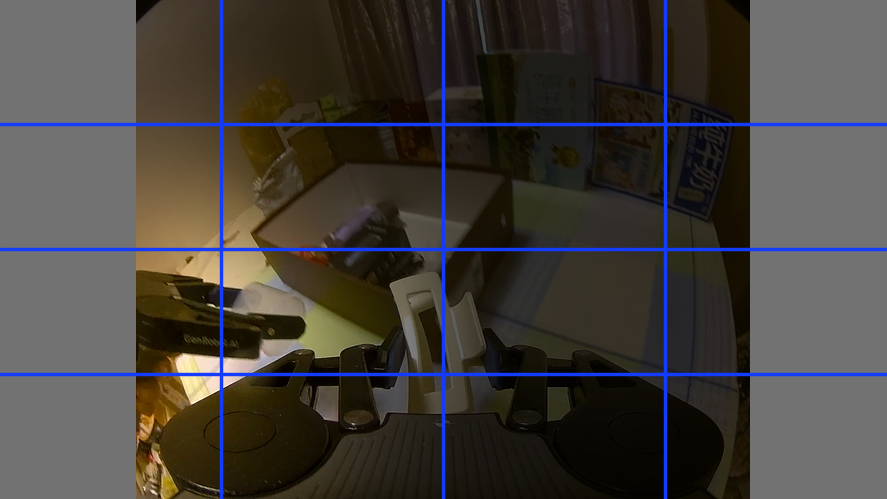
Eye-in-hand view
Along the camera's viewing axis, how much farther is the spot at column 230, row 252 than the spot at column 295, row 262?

About 79.8 centimeters.

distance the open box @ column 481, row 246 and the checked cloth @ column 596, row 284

That's roughly 17.5 centimeters.

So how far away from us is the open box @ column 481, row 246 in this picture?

That's 32.8 centimeters.

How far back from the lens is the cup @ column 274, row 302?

The depth is 19.9 centimeters.

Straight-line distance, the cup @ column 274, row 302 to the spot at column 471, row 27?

151.2 centimeters

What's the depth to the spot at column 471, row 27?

Depth: 105.6 centimeters.

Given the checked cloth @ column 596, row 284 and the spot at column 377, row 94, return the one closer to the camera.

The checked cloth @ column 596, row 284 sits closer.

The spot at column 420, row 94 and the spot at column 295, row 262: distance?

Estimated: 151.3 centimeters.

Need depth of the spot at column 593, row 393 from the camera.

Depth: 6.2 centimeters.

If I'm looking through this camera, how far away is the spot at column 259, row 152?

Somewhere near 129.8 centimeters.

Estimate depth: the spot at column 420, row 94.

Estimated at 146.7 centimeters.

